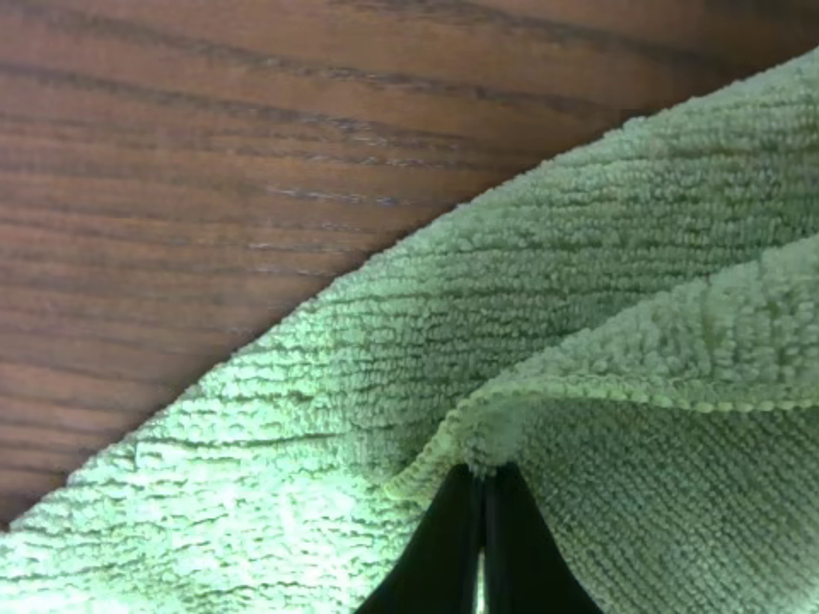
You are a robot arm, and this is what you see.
the green cloth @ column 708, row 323 separation from fingertips ... 0.050 metres
